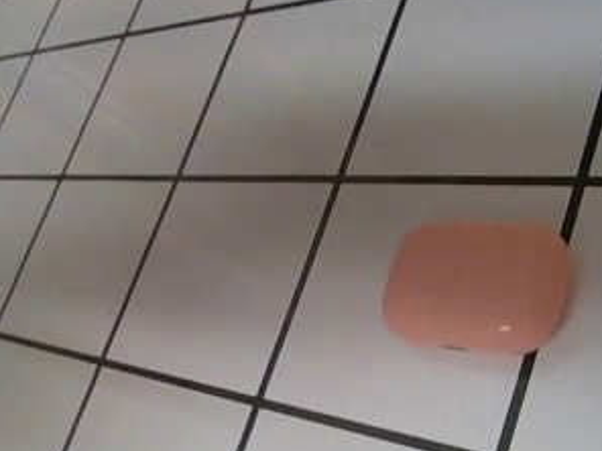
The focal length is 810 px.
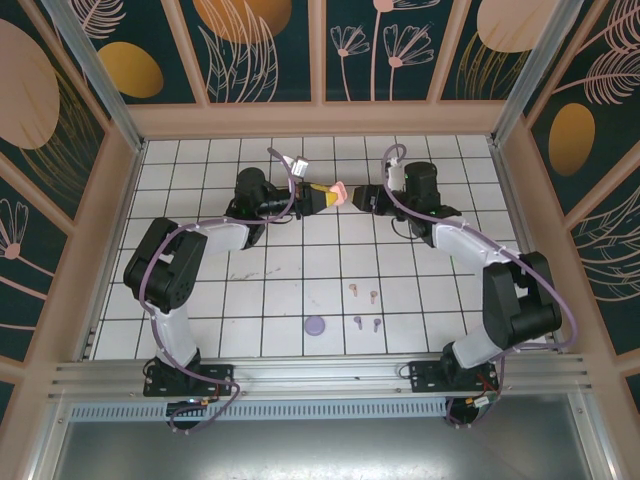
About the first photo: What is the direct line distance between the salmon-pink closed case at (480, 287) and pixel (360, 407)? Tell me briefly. Roughly 6.3 centimeters.
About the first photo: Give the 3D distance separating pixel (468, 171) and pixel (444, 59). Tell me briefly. Approximately 5.9 centimeters.
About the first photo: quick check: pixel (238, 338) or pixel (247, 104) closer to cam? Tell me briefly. Pixel (238, 338), it seems.
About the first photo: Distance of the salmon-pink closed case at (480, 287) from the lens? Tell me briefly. 26.0 centimeters.
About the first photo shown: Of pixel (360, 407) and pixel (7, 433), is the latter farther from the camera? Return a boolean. True
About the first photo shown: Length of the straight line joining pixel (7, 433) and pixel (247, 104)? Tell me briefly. Best guess: 20.4 centimeters.
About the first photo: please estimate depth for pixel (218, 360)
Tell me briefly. That's 33.3 centimeters.
